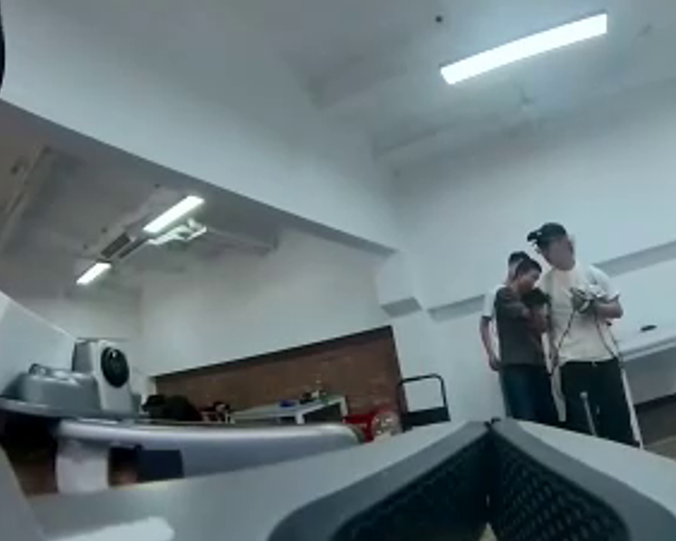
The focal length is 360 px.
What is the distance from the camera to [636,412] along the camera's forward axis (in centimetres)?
226.1

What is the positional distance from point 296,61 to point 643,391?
13.411 ft

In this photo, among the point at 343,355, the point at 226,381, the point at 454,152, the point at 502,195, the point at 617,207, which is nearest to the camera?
the point at 617,207

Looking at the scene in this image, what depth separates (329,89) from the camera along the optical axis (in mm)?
3035

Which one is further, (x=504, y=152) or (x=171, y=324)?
(x=171, y=324)

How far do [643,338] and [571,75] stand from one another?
2.509 m

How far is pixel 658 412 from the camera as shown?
6.749 feet

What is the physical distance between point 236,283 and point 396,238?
2868 mm

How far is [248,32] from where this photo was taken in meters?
2.527

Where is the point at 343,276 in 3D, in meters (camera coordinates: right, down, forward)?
(0.065, 0.071, 4.425)

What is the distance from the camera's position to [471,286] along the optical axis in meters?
3.351

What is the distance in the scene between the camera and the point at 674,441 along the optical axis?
1.521 m

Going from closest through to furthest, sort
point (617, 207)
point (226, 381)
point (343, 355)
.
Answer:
point (617, 207) < point (343, 355) < point (226, 381)

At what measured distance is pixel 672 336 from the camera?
1590 millimetres

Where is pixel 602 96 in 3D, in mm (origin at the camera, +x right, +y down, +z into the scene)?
(2424, -1757, 2627)

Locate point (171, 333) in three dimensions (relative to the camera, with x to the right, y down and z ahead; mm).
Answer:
(-2915, 1072, 6606)

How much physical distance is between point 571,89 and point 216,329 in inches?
221.55

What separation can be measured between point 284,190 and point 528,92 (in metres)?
2.373

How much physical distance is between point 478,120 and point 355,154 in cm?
122.1

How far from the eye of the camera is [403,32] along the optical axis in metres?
2.491

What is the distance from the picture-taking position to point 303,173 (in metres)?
2.782

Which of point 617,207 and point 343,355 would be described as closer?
point 617,207

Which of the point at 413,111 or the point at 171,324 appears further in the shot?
the point at 171,324
